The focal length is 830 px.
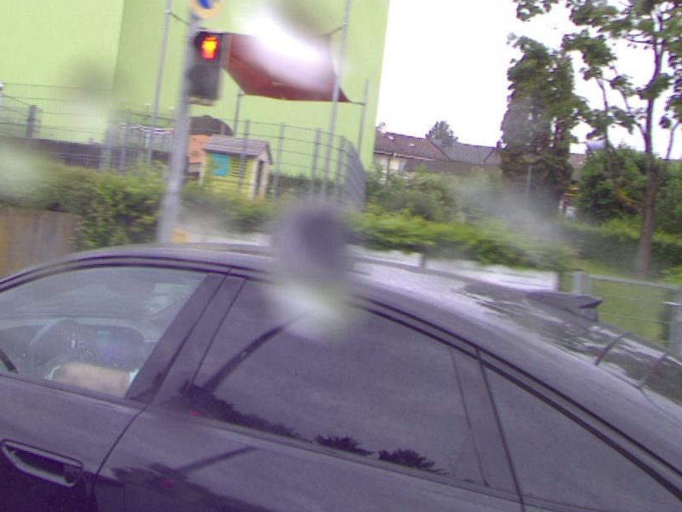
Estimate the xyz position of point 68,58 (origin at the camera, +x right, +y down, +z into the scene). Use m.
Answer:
(-7.87, -5.48, 23.17)

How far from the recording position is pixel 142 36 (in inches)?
1041

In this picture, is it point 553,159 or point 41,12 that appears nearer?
point 41,12

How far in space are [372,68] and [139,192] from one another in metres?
20.5

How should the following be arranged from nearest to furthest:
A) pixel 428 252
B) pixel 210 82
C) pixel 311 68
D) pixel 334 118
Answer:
1. pixel 210 82
2. pixel 428 252
3. pixel 311 68
4. pixel 334 118

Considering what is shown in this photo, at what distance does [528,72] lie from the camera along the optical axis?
81.8 feet

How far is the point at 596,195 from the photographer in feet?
108

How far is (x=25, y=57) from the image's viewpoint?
22739 mm

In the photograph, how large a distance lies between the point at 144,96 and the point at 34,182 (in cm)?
1699

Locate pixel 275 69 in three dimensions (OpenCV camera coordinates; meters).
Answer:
(-1.35, -3.69, 17.02)

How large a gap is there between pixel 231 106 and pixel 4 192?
57.9 ft

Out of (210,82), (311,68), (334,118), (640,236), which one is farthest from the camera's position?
(334,118)

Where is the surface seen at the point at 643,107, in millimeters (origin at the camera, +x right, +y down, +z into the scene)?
(7632, -3664, 22326)

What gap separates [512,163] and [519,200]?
62.3 inches

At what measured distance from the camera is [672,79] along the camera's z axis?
20677 millimetres

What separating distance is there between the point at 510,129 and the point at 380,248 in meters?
28.3

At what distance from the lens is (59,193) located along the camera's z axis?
1010 cm

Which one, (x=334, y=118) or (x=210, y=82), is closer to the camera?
(x=210, y=82)

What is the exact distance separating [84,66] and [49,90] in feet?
4.04

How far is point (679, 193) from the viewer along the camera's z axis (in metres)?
30.5

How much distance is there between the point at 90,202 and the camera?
398 inches

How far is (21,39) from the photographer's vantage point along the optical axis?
22.7 m

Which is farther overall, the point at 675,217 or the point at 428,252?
the point at 675,217
